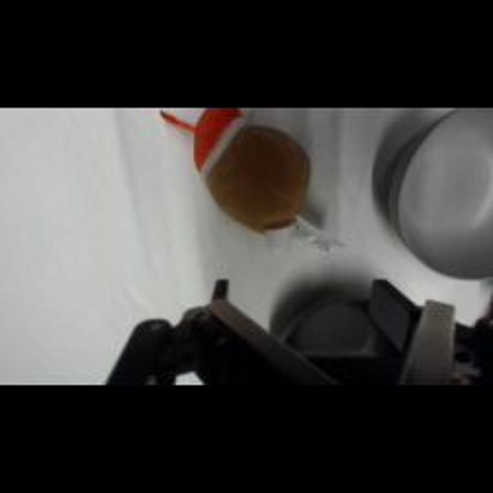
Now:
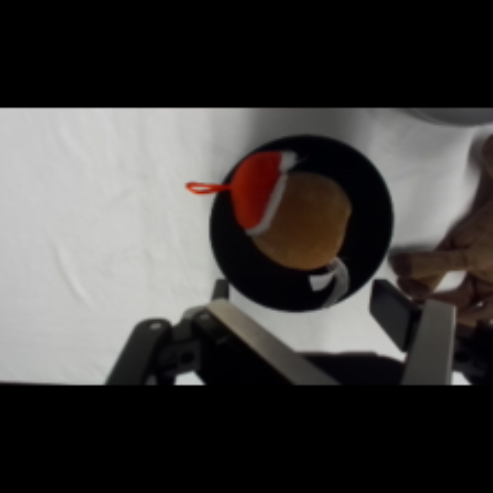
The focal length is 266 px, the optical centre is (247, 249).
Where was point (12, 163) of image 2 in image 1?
[86, 318]
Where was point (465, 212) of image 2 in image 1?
[483, 312]
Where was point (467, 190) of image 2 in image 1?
[482, 295]
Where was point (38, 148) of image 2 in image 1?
[109, 304]
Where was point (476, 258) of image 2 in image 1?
out of view
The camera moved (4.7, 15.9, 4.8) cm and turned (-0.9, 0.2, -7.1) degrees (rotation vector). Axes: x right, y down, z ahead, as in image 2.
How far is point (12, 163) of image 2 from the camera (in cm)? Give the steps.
Same point in image 1: (86, 318)
Lens distortion: small
Corrected for the turn = (86, 318) rotated by (0.9, -0.2, 7.1) degrees = (78, 293)
Parallax in y = 293 - 163 = 130 px
Pixels from centre = 293 - 249 = 44 px
Depth = (focal length * move down - pixels from centre * move ahead) / parallax = (266 * 15.9 - 44 * 4.8) / 130 = (4229.4 - 211.2) / 130 = 4018.2 / 130 = 30.9 cm
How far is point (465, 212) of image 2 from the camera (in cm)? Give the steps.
Same point in image 1: (483, 312)
Lens distortion: small
Corrected for the turn = (483, 312) rotated by (0.9, -0.2, 7.1) degrees = (471, 336)
Parallax in y = 336 - 212 = 124 px
Pixels from centre = 336 - 249 = 87 px
Depth = (focal length * move down - pixels from centre * move ahead) / parallax = (266 * 15.9 - 87 * 4.8) / 124 = (4229.4 - 417.6) / 124 = 3811.8 / 124 = 30.7 cm
